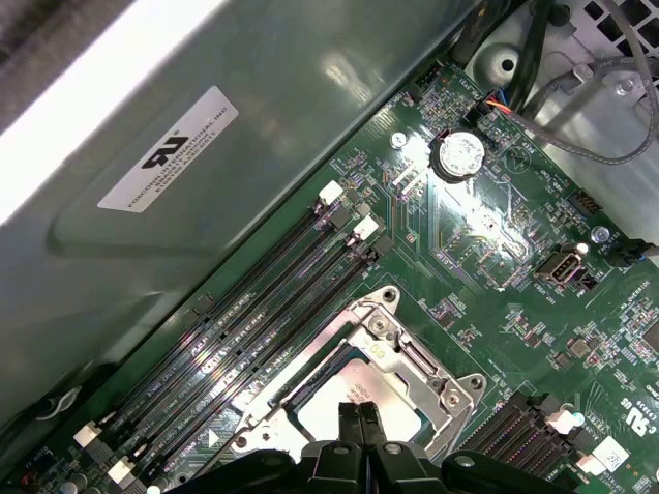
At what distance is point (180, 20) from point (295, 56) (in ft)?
0.118

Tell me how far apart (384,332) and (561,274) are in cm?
7.8

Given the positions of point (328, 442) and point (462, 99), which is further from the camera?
point (462, 99)

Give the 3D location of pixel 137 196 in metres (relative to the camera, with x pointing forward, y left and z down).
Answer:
(0.080, 0.038, -0.010)

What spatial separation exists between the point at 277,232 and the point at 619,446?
0.599 ft

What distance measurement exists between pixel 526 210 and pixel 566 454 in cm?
10.6

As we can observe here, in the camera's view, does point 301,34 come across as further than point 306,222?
No

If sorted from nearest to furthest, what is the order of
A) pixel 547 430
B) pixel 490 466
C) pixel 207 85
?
pixel 207 85 → pixel 490 466 → pixel 547 430

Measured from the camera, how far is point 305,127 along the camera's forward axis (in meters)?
0.134

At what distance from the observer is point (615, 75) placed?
0.197m

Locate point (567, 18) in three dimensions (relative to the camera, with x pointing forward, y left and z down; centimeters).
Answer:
(19.9, -11.6, -11.1)

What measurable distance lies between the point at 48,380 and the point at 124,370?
0.141 ft

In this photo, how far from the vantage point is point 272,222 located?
0.186 meters

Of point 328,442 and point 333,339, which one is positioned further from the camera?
point 333,339

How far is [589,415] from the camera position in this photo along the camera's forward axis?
183 mm

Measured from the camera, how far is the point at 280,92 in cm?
9.6

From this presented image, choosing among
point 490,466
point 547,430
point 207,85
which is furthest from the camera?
point 547,430

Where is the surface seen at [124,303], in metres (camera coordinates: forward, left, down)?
(0.135, 0.068, 0.019)

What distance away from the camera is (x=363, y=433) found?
13.0 centimetres

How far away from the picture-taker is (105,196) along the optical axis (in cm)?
7.1

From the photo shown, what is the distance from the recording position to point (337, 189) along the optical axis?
16.8cm

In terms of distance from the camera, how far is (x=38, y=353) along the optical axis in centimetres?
11.2

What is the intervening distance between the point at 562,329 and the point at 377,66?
0.140 metres
